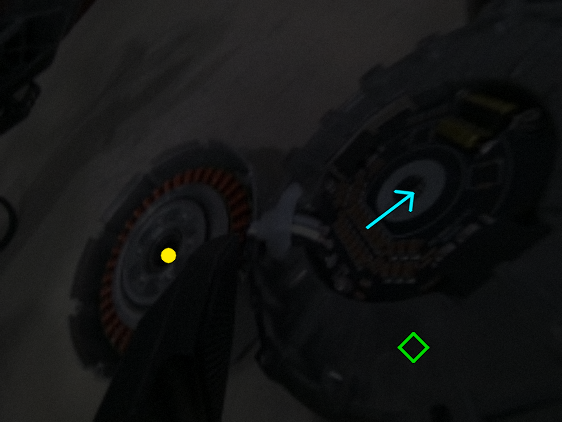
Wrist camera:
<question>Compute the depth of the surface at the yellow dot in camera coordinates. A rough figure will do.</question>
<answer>It's about 14cm away.</answer>
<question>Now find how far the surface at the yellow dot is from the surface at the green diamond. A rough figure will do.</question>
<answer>Close to 10cm.</answer>
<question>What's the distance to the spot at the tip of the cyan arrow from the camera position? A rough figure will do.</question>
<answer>It's roughly 10cm from the lens.</answer>
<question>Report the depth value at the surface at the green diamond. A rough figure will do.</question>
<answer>I'd say 7cm.</answer>
